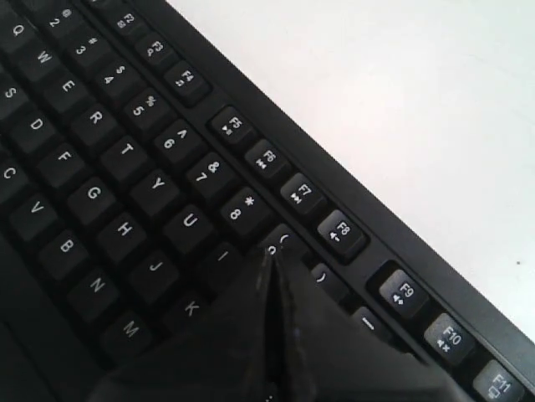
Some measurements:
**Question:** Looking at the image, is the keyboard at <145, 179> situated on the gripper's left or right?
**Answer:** Left

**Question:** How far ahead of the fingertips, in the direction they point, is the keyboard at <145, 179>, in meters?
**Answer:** 0.044 m

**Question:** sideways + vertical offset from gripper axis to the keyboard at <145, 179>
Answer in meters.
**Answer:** 0.046 m left / 0.022 m up

